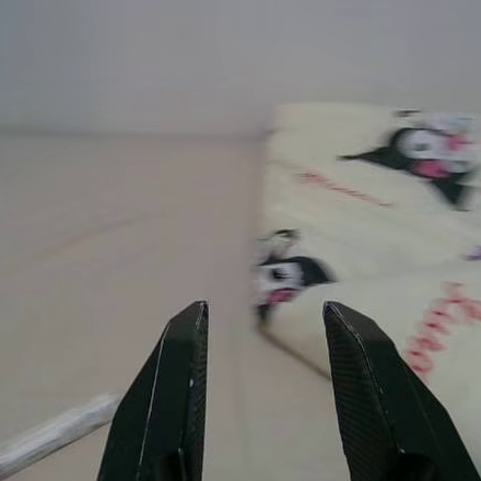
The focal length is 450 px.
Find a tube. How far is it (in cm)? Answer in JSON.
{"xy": [46, 440], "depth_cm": 41.8}
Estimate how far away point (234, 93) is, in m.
0.85
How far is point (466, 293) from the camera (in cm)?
43.6
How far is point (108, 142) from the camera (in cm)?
88.8
